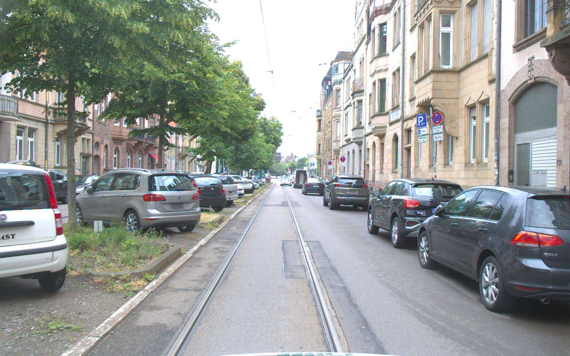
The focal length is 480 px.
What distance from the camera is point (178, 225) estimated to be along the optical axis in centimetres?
1188

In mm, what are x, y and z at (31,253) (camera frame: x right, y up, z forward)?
(-2867, -826, 5313)

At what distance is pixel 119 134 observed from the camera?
142 ft

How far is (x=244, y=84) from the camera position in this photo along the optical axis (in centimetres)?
3342

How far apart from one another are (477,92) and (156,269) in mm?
13824

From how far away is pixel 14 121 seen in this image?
2553 centimetres

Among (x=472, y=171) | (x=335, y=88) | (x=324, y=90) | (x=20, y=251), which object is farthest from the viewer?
(x=324, y=90)

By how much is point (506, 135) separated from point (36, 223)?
43.9 ft

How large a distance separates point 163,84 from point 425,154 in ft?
41.7

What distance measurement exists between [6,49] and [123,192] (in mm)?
4054

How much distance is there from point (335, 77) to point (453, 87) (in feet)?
124

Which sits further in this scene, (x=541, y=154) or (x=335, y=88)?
(x=335, y=88)

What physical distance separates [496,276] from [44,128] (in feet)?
102

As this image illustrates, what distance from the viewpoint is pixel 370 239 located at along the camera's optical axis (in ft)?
38.3

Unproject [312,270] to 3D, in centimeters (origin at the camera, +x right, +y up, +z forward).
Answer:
(37, -150, 788)

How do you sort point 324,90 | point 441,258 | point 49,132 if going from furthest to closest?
point 324,90
point 49,132
point 441,258

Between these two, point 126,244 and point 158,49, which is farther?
point 158,49

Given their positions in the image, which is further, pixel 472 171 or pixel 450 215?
pixel 472 171

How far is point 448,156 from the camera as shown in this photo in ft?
66.6

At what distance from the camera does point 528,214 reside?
549 cm

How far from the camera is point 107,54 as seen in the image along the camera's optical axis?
9.03 m

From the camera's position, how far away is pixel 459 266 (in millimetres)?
7002

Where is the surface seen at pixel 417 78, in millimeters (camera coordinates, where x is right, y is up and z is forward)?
(5521, 4008, 20764)
